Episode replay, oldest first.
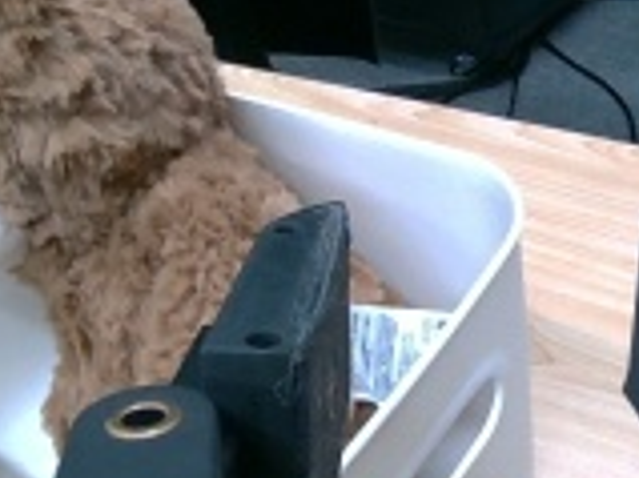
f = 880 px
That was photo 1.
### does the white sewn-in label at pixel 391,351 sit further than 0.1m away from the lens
yes

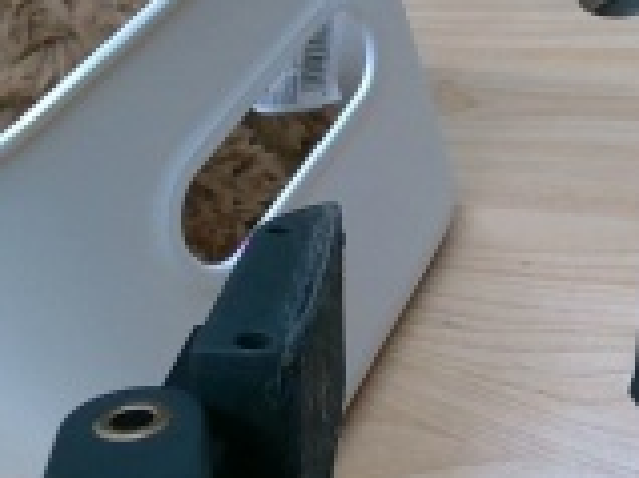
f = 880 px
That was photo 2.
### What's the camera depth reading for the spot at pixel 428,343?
~0.286m

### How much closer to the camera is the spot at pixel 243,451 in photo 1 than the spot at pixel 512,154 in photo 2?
0.261m

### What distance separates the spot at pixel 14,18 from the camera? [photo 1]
~0.266m

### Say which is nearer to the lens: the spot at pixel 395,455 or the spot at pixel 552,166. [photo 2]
the spot at pixel 395,455

